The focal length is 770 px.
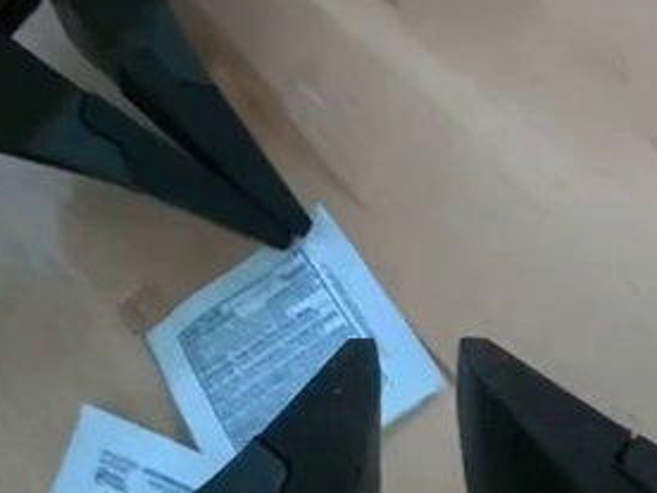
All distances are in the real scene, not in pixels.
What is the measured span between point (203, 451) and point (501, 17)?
119mm

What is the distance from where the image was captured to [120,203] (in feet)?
0.639

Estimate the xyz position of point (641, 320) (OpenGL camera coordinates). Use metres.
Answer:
(0.062, -0.015, -0.150)

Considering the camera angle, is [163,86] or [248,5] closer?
[163,86]

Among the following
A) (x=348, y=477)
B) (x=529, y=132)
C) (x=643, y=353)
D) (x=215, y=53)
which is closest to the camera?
(x=348, y=477)

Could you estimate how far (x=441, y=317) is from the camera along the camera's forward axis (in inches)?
6.39

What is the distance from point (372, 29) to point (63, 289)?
0.098 metres

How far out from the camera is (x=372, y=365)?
0.319 ft

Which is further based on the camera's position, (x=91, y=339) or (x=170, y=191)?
(x=91, y=339)

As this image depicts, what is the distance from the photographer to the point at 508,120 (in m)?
0.171

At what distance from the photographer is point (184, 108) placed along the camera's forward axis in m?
0.158

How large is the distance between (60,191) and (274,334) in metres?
0.072

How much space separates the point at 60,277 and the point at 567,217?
0.121 m

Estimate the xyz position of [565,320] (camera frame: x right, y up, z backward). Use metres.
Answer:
(0.048, -0.015, -0.155)

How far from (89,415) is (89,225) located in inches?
1.86

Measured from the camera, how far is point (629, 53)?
0.168m

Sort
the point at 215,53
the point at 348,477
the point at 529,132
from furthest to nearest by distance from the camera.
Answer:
the point at 215,53, the point at 529,132, the point at 348,477

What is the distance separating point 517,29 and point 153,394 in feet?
0.385

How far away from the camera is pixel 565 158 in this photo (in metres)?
0.165

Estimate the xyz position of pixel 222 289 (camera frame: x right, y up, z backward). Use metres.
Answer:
(-0.024, -0.010, -0.179)

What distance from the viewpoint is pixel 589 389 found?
0.149 m

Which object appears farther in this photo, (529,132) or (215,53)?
(215,53)

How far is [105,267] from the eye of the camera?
19.0 centimetres
